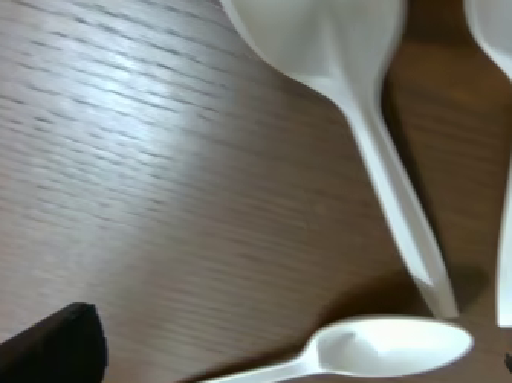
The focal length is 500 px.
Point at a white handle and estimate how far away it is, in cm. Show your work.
Pixel: (407, 222)
Endpoints: (386, 219), (420, 205)
Apparent span = √((420 − 386)² + (219 − 205)²) = 37 px
Real span ≈ 1.1 cm
Distance = focal length × real span / apparent span = 500 × 1.1 / 37 = 14.9 cm
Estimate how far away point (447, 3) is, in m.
0.12
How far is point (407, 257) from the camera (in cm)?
16.4
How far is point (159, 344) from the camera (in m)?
0.20
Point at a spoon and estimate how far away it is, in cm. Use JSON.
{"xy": [370, 345], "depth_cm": 18.1}
